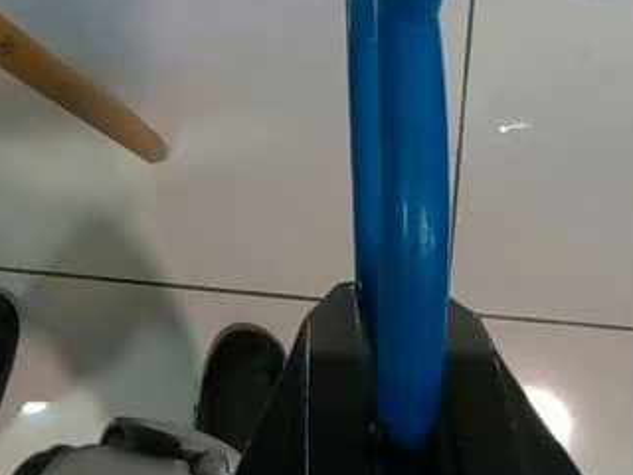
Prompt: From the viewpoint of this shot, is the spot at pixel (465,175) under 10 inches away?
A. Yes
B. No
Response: B

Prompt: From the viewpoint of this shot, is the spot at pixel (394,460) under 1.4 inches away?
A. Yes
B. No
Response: B

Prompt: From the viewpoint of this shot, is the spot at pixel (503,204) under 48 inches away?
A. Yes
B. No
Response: A

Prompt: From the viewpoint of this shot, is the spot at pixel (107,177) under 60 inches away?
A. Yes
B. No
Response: A

